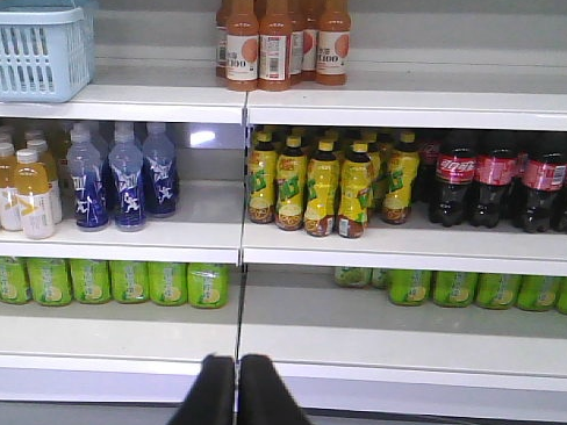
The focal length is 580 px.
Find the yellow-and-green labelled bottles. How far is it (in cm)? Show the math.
Location: (318, 185)
Opposite edges: (318, 236), (326, 139)
Apparent span = sqrt((326 - 318)^2 + (236 - 139)^2) = 97 px
Physical span: about 20.7 cm
Depth = focal length * physical span / apparent span = 580 * 20.7 / 97 = 123.8 cm
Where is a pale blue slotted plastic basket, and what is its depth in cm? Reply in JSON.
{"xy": [29, 57], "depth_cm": 99.5}
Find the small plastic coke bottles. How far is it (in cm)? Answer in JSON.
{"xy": [500, 180], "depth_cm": 122.7}
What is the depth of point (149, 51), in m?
1.350
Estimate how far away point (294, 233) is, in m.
1.251
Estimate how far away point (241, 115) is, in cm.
105.8
